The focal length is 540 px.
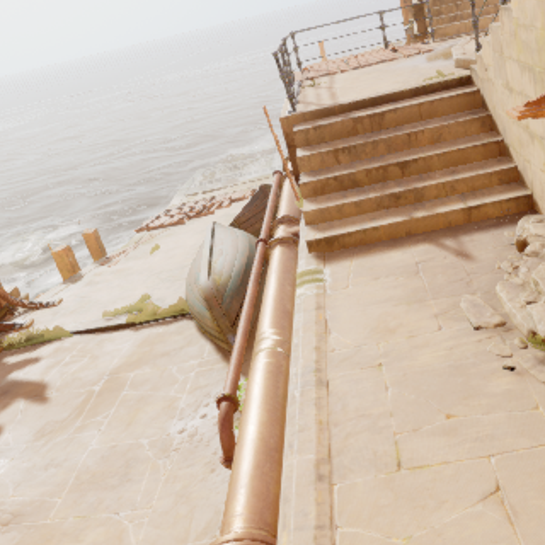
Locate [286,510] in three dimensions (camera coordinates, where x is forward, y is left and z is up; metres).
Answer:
(3.80, -0.12, -1.50)

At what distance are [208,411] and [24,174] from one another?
4875 cm

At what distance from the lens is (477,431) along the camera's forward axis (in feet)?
12.8

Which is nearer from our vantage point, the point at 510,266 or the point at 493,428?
the point at 493,428

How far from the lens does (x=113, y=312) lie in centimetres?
1183

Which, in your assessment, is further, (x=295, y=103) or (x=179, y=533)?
(x=295, y=103)

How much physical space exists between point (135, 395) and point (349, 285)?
4.20m

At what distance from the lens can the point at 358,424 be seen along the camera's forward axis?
4.28 meters

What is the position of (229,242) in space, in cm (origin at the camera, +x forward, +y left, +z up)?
(1096, 81, 66)

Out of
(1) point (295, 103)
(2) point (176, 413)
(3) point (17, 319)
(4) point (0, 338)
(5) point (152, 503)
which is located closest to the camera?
(5) point (152, 503)

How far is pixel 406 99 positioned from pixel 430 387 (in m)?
5.31

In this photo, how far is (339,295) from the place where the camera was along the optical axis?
599 cm

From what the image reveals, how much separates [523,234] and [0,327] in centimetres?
1120

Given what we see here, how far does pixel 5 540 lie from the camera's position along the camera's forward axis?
6615mm

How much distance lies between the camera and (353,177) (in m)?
7.45

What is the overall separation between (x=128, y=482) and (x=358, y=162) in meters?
5.02

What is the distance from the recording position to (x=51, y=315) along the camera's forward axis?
13.2m

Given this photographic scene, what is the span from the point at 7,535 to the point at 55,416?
7.31ft

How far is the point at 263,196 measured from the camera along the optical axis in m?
18.1

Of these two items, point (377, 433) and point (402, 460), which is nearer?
point (402, 460)

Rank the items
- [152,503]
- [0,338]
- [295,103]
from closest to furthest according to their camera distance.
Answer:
[152,503], [295,103], [0,338]

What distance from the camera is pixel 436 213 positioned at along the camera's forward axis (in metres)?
6.62

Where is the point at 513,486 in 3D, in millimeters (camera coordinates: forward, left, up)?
(3460, -1506, -1296)
